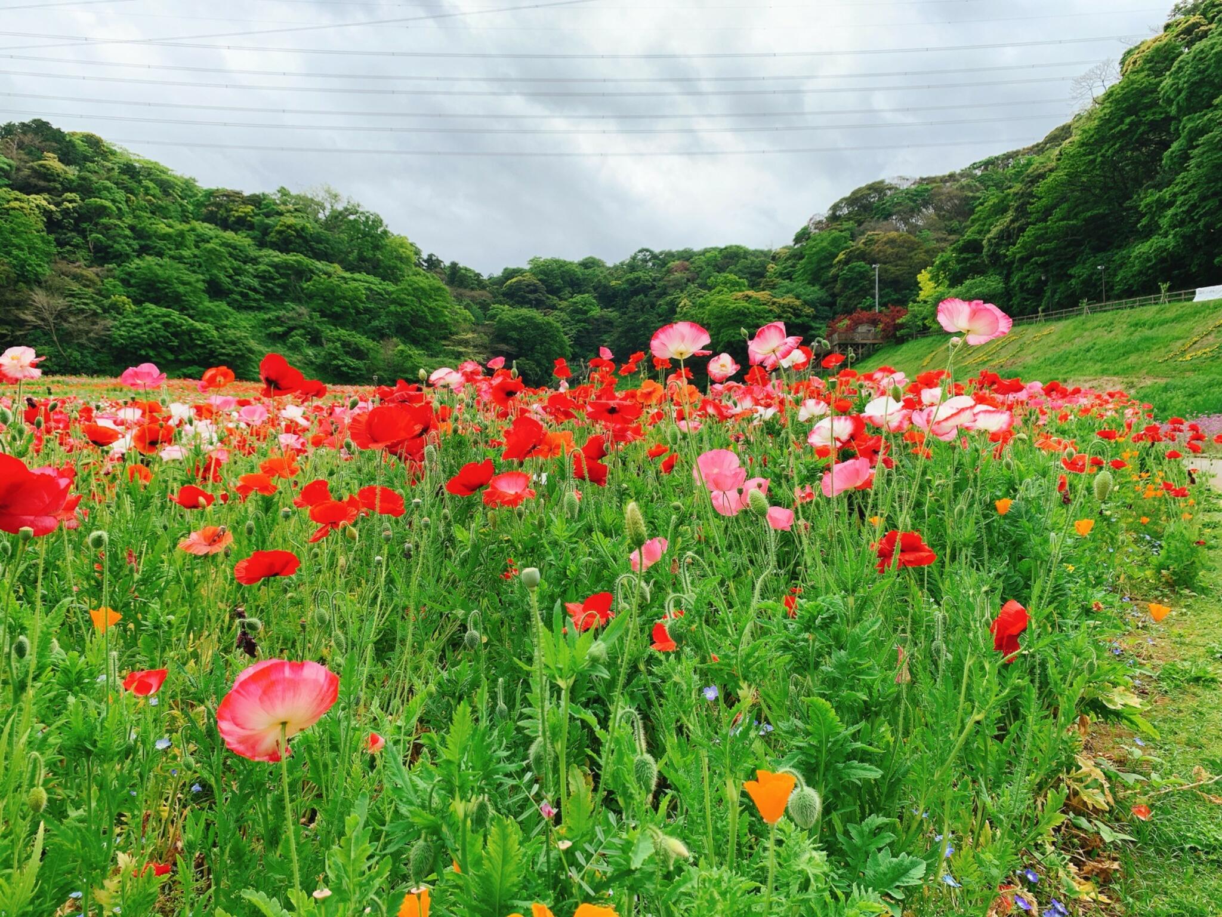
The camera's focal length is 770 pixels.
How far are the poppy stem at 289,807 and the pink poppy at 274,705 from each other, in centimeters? approx. 5.5 centimeters
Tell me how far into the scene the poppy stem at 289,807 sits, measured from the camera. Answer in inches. approx. 16.8 inches
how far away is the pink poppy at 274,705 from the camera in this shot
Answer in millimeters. approx. 433 millimeters
